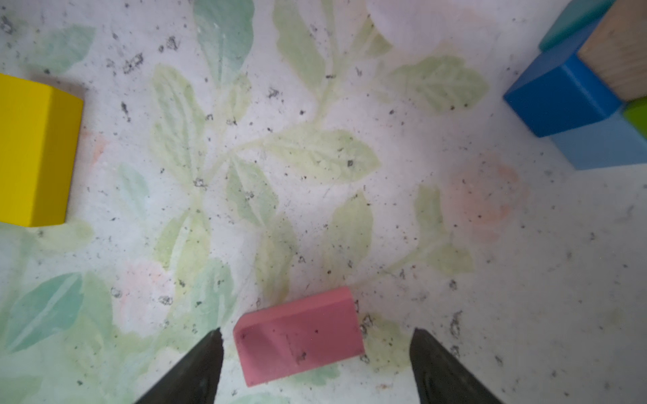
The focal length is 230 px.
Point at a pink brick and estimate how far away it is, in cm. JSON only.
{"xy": [295, 337], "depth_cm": 11.0}
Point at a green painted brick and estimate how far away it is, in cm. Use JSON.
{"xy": [583, 11], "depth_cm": 10.6}
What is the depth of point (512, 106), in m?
0.122
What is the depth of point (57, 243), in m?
0.117
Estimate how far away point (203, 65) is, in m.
0.115
